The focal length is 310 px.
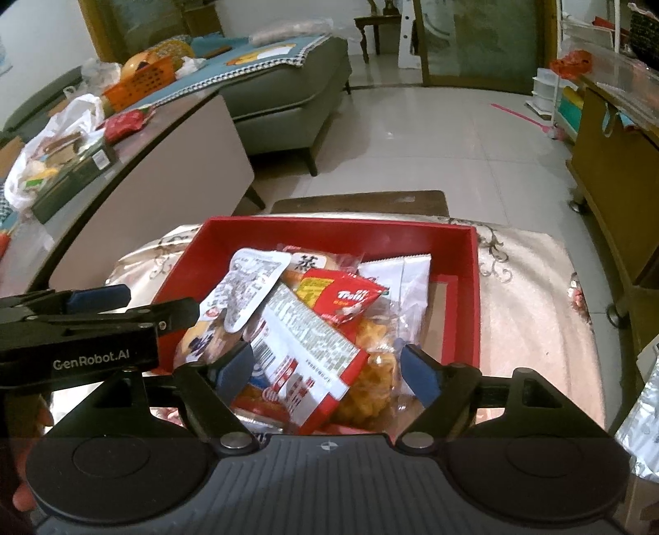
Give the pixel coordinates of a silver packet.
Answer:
[643, 403]

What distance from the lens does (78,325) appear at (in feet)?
0.322

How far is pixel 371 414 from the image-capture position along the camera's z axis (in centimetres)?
19.2

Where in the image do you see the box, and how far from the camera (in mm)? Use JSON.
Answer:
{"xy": [330, 231], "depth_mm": 293}

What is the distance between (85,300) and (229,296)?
4.52 inches

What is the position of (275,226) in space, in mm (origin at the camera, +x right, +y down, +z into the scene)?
(-55, -54, 308)

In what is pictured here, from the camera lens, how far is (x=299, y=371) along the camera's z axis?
0.596 ft

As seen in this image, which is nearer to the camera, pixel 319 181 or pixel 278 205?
pixel 278 205

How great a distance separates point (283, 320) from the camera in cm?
22.0

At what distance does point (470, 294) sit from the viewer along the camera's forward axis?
0.721ft

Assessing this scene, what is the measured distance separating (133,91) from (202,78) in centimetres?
37.1

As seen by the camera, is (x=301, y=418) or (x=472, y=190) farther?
(x=472, y=190)

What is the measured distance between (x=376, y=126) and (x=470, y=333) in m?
1.146

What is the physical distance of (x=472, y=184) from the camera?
2.633 feet

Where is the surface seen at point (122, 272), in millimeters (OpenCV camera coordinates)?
(-314, -10, 390)

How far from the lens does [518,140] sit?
0.923 m

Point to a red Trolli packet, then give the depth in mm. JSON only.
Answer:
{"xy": [342, 296], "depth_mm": 223}

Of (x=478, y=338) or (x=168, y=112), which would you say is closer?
(x=478, y=338)

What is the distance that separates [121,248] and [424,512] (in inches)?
20.82

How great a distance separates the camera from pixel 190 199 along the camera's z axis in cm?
58.1
